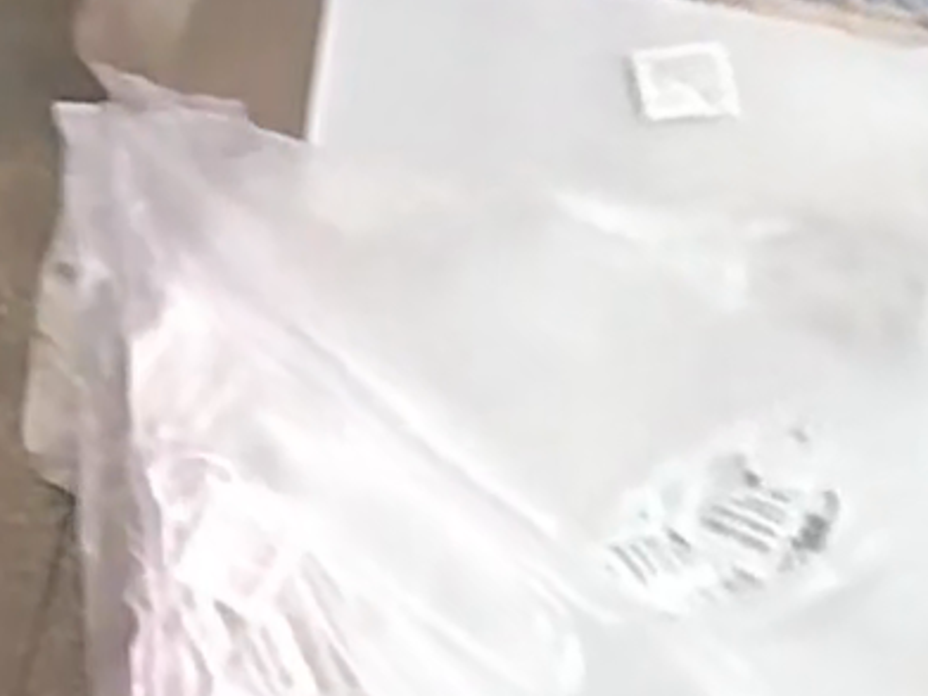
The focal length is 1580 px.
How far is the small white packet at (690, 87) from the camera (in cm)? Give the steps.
Edges: (631, 82), (736, 82)
Physical size ≈ 4.6 cm
Apparent size = 736 - 631 = 105 px
Depth = focal length × physical size / apparent size = 1580 × 4.6 / 105 = 69.2 cm
